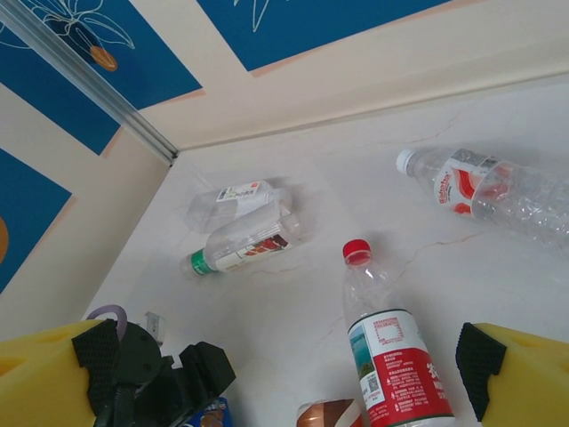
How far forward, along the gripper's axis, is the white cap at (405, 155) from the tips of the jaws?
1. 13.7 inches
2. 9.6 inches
1
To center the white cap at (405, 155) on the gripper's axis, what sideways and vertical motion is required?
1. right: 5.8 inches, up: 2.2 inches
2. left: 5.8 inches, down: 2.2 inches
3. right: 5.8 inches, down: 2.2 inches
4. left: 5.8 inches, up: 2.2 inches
3
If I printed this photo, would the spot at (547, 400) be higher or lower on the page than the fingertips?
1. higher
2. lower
2
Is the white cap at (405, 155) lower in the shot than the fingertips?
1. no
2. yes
1
